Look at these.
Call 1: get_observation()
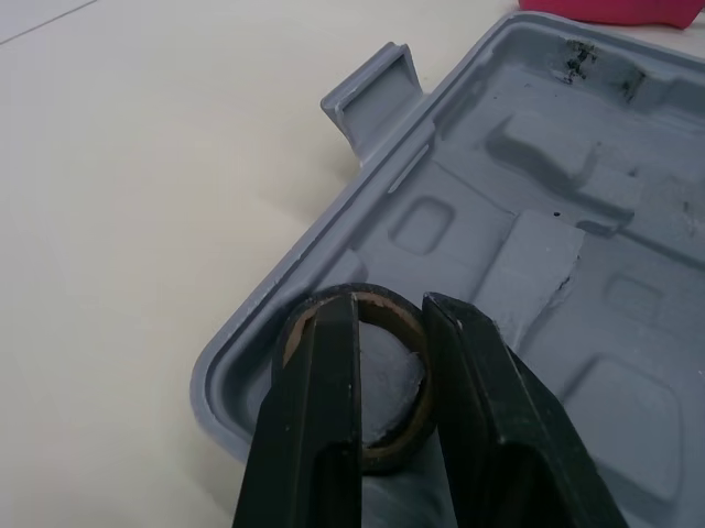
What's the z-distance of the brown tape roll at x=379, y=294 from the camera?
Approx. 4.1 inches.
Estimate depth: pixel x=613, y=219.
Approx. 5.1 inches.
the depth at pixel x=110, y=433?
Approx. 3.8 inches.
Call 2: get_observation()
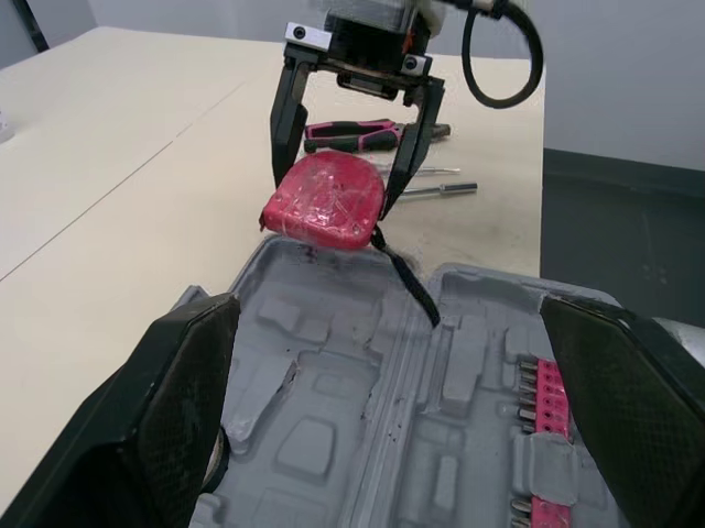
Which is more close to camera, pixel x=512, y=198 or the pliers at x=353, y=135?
Pixel x=512, y=198.
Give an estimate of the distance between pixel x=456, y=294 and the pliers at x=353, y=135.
Approx. 10.0 inches.
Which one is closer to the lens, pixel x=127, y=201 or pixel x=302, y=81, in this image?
Pixel x=302, y=81.
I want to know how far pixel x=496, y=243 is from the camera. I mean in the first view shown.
Approx. 4.9 inches.
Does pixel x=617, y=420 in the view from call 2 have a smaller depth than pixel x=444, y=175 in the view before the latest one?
Yes.
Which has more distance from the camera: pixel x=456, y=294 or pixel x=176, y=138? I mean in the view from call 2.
Pixel x=176, y=138.
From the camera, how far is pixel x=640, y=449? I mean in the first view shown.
Approx. 3.7 inches.
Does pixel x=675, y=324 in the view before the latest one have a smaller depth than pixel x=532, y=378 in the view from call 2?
Yes.
